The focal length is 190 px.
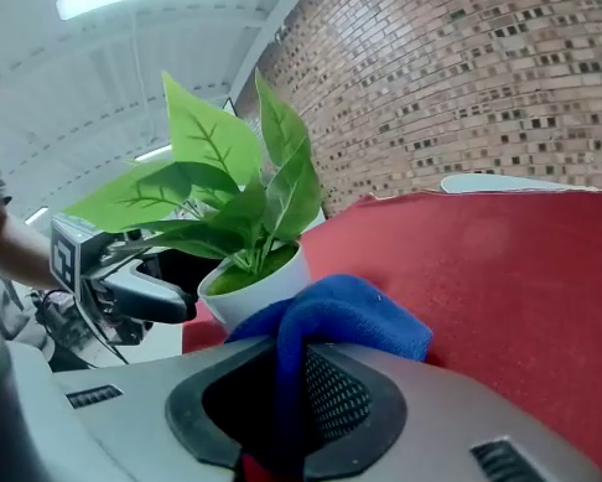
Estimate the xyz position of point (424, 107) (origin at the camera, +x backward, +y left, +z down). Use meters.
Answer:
(-1.094, -0.927, -0.992)

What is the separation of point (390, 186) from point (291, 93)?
1.668m

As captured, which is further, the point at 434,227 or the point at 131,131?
the point at 131,131

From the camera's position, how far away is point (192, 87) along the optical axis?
2730 mm

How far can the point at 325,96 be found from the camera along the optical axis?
5.558ft

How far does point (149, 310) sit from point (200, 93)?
4.561 m

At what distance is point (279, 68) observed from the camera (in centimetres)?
191.3

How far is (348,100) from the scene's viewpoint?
5.039ft

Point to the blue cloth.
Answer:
(331,310)

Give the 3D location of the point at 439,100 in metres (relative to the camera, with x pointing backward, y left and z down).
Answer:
(-0.990, -0.991, -0.990)

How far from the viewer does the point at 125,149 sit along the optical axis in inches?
129.40

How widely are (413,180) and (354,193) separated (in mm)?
693

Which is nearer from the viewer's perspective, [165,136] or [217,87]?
[217,87]

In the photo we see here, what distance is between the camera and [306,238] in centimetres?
54.2

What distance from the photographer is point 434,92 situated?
981mm

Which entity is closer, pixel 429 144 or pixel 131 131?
pixel 429 144

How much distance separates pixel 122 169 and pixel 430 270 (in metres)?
6.218

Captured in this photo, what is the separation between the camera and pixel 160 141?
12.661ft
